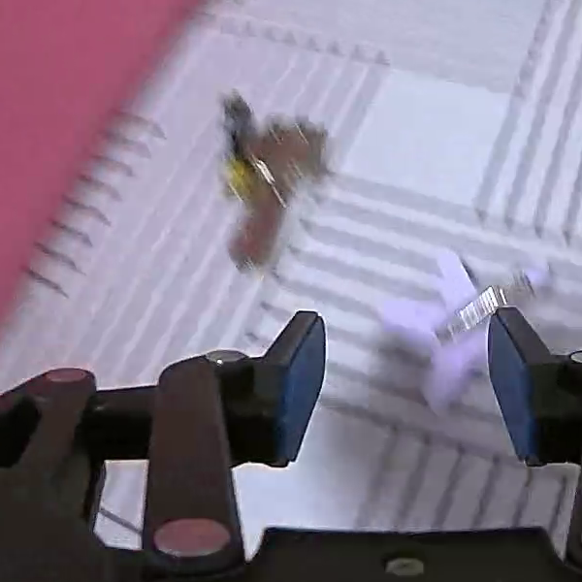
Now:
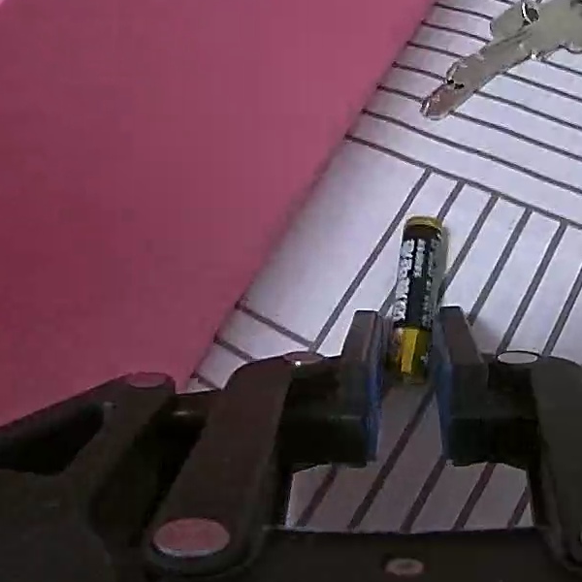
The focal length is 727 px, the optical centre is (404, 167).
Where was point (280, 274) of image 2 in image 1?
[139, 95]
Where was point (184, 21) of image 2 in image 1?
out of view
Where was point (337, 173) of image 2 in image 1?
[174, 36]
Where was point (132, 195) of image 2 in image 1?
[43, 25]
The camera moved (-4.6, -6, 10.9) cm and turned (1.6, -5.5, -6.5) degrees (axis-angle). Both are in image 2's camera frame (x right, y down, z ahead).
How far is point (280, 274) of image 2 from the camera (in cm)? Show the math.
In image 1: (139, 95)
Lens distortion: too large to triangulate
Depth by eye: about 18.7 cm
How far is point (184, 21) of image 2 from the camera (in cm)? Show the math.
In image 1: out of view, so can't triangulate
Depth by eye: about 12.7 cm
